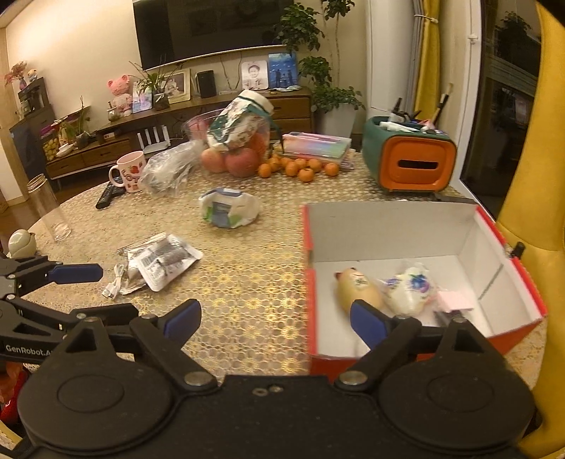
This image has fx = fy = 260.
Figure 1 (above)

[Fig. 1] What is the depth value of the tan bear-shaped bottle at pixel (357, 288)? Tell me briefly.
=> 29.9 cm or so.
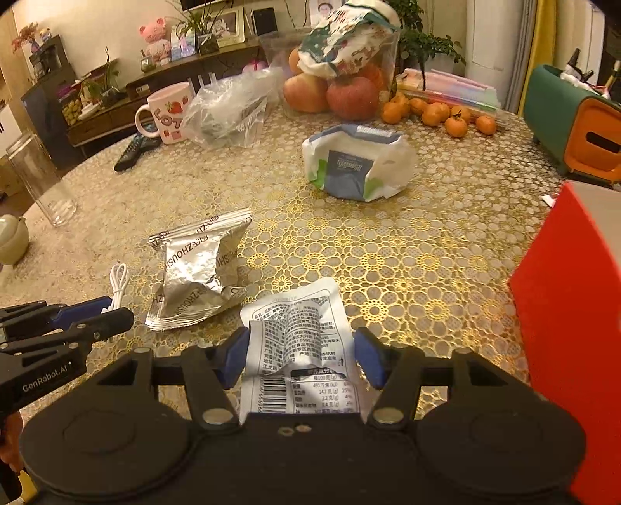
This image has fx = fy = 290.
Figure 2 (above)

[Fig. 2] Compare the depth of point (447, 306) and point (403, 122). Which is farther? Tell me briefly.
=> Point (403, 122), by depth.
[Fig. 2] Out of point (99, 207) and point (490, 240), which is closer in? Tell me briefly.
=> Point (490, 240) sits closer.
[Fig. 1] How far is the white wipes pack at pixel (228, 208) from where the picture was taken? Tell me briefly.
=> Maybe 47.1 cm.
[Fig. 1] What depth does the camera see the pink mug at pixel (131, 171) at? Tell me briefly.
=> The camera is 60.5 cm from the pink mug at pixel (131, 171).
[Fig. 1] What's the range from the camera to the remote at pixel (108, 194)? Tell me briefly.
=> 62.9 cm.
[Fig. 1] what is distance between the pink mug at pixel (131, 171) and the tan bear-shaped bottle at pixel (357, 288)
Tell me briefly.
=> ~61.9 cm
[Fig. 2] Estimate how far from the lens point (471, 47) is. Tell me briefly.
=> That's 100.1 cm.
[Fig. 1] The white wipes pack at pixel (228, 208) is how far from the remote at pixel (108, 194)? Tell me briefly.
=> I get 42.8 cm.
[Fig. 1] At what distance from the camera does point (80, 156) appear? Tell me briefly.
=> Close to 172.9 cm.
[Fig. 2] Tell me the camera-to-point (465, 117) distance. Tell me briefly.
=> 36.1 cm, roughly.
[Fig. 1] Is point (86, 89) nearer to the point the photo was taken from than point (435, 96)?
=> No.
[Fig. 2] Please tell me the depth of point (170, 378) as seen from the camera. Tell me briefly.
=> The depth is 8.0 cm.
